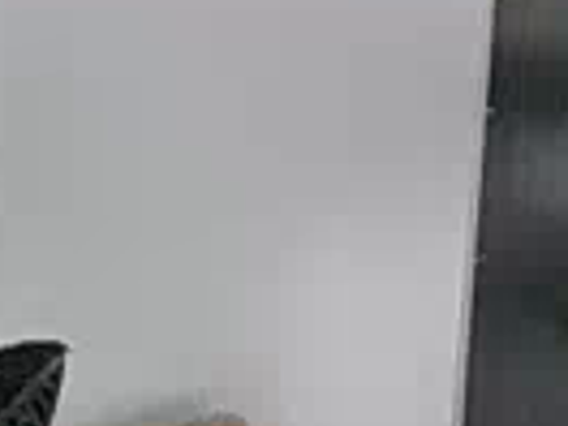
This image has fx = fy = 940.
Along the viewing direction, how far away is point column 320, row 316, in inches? 16.2 in
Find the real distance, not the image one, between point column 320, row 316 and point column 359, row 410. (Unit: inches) 2.7 in
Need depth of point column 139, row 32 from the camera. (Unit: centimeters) 28.5 cm
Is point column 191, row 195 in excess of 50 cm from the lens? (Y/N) N
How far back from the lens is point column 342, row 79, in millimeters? 397 mm
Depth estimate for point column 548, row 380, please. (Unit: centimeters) 430.0 cm
